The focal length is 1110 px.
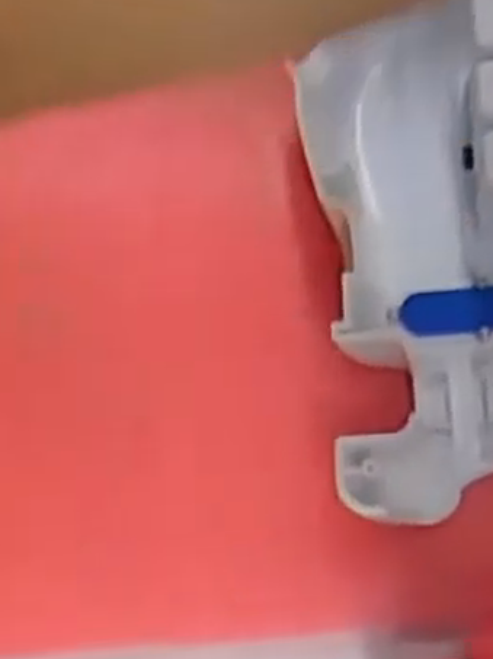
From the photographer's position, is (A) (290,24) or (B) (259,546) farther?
(B) (259,546)

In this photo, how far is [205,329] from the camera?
0.38 m

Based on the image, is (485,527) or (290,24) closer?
(290,24)

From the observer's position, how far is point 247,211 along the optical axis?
37.6cm

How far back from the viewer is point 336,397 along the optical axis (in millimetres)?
370

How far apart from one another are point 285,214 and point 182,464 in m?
0.09

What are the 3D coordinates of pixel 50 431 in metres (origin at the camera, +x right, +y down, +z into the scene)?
(-0.066, 0.035, 0.377)

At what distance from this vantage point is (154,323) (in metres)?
0.38

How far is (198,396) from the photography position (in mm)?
376

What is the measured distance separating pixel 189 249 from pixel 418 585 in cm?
13.6

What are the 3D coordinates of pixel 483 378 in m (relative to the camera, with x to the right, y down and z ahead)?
(0.078, 0.016, 0.358)

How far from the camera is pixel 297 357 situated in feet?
1.23

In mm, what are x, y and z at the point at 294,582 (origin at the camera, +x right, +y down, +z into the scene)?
(16, 83, 357)

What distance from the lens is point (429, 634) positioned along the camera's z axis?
0.35m

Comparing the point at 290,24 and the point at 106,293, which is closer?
the point at 290,24

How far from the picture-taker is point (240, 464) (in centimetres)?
37.0

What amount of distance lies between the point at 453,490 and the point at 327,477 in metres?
0.04

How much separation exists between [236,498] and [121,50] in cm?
16.8

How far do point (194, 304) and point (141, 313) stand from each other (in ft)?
0.06

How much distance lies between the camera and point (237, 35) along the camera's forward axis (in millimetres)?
246

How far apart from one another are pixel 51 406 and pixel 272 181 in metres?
0.11
